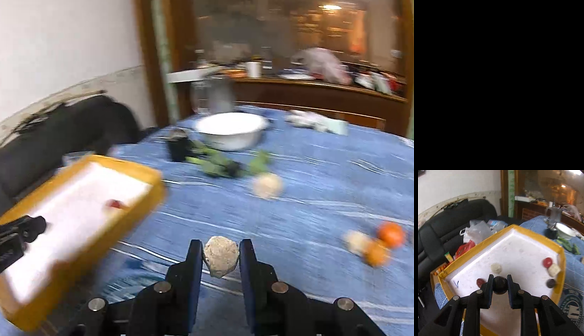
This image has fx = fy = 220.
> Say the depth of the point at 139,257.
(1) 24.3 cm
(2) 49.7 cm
1
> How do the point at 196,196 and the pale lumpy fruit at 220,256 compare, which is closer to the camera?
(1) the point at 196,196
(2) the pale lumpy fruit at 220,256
2
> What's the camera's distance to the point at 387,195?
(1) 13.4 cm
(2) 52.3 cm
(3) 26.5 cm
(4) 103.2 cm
3
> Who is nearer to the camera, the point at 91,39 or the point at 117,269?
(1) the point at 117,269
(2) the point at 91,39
1
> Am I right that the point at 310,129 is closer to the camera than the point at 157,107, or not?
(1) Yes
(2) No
1
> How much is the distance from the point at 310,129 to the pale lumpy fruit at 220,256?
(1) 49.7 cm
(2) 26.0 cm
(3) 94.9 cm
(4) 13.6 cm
1
